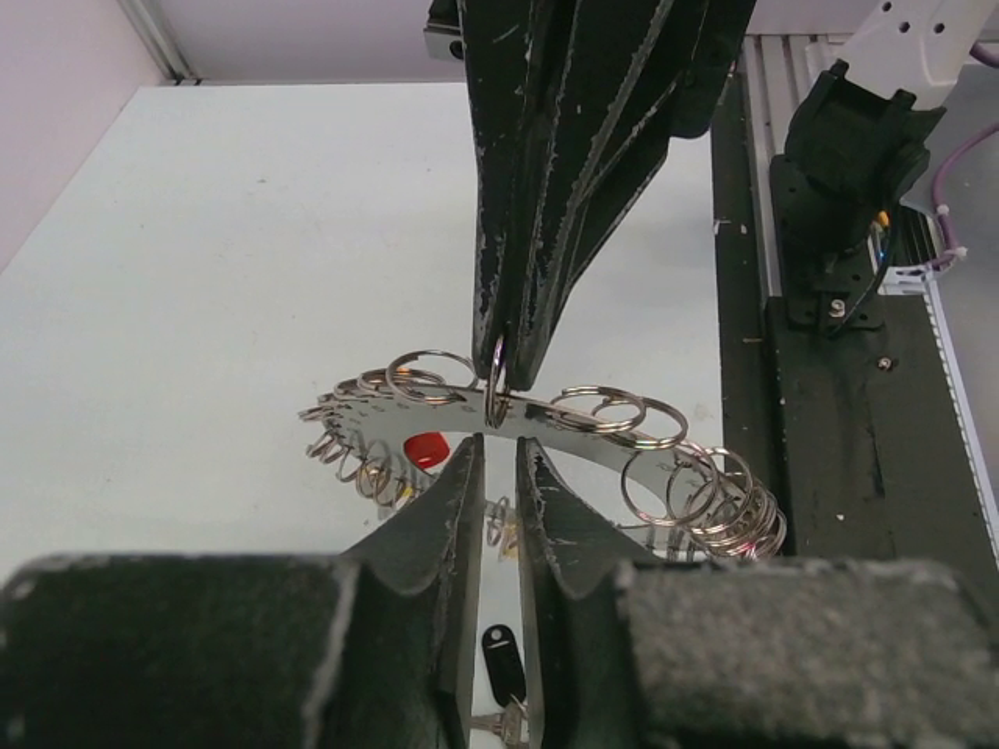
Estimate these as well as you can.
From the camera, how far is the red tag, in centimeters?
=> 19.2 centimeters
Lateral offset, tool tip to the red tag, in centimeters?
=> left: 2.2 centimeters
